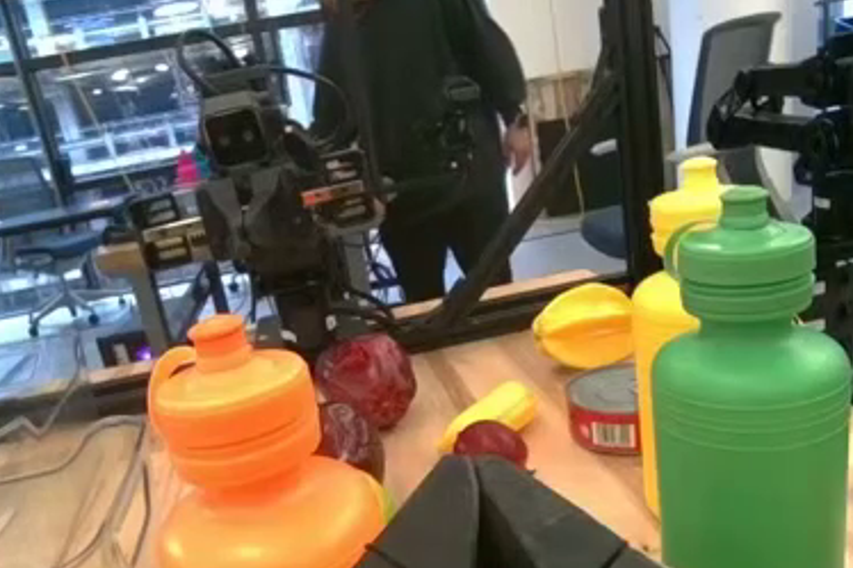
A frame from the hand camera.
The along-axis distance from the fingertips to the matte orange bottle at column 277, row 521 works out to 9 cm.
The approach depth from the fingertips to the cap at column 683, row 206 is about 26 cm.
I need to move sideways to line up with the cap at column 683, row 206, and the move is 12 cm right.
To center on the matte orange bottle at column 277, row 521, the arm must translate left.
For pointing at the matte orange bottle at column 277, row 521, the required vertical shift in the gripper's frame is down.
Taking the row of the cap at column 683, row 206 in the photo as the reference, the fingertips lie below it.
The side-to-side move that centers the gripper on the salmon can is 12 cm right.
